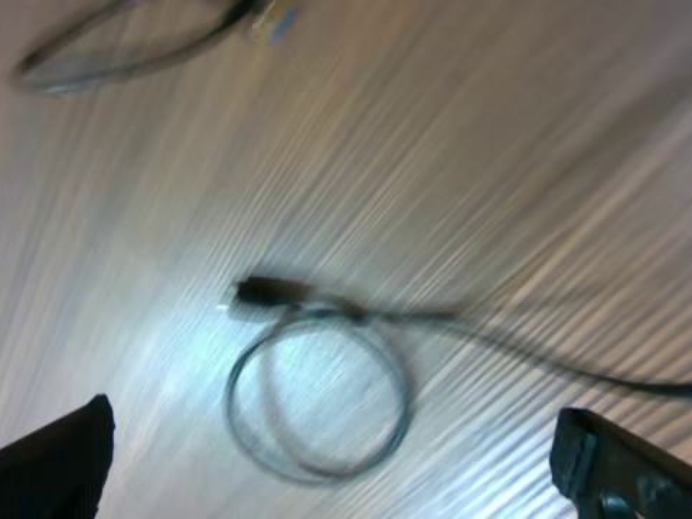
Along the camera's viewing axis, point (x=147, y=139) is 279 mm out.
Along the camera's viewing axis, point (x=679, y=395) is 222 mm out.
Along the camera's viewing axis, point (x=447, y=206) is 232 mm out.
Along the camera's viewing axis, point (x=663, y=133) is 194 mm out.
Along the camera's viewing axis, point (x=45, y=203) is 322 mm out.
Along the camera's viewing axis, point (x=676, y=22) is 182 mm out.
